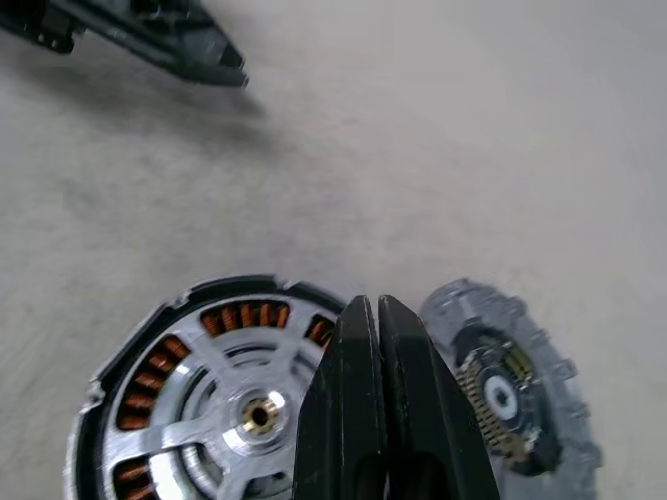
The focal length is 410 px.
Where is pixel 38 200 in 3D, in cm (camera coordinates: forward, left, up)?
(15.9, 11.4, 2.0)

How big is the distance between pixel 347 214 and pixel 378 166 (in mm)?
43

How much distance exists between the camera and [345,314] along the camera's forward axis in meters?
0.090

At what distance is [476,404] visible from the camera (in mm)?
146

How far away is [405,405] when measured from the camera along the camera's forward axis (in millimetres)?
65

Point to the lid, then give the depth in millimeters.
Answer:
[512, 391], 159 millimeters

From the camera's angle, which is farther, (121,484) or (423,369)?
(121,484)

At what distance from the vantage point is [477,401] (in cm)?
14.7

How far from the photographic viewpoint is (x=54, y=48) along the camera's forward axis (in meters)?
0.172

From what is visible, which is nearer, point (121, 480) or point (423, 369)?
point (423, 369)

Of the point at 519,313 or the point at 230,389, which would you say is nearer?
the point at 230,389

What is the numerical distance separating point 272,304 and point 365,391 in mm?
69

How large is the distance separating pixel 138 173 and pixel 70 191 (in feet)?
0.090

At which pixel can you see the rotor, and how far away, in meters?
[224,401], 0.112 meters

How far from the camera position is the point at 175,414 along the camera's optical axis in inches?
4.31

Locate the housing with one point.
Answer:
[94, 401]

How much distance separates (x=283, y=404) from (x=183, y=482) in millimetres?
31

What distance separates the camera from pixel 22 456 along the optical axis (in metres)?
0.115

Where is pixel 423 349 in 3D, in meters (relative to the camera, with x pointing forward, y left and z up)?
(0.075, -0.018, -0.018)

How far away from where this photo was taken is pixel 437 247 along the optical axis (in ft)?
0.682
